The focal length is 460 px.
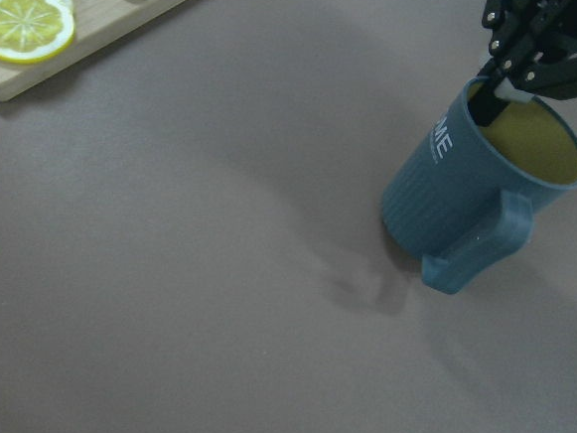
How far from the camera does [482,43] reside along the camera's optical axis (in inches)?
17.87

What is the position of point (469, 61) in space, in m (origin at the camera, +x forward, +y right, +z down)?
(0.435, 0.169, -0.146)

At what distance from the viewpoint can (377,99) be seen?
14.96 inches

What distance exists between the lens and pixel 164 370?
0.802 ft

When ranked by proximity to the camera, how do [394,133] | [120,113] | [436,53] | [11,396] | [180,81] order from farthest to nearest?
[436,53] → [394,133] → [180,81] → [120,113] → [11,396]

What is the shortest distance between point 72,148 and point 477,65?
14.08 inches

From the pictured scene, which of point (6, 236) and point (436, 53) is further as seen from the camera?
point (436, 53)

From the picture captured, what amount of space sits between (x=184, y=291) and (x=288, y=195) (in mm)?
97

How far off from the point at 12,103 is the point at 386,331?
277 mm

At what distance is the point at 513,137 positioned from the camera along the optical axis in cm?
29.0

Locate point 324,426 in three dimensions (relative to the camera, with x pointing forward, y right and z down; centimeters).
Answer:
(25.2, 2.0, 11.6)

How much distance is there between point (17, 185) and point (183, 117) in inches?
4.42

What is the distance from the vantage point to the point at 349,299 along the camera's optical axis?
291 mm

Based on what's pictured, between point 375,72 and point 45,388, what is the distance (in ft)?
1.083

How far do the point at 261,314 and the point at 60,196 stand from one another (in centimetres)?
13.9

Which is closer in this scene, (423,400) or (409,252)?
(423,400)

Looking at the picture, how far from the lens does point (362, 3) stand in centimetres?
43.3

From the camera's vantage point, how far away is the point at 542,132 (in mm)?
280

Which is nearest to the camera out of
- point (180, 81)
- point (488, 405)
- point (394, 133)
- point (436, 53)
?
point (488, 405)

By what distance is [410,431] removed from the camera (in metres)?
0.263

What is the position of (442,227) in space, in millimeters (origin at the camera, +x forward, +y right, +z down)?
(272, 91, 7)

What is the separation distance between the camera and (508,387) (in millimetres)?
291

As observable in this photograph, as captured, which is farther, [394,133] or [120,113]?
[394,133]
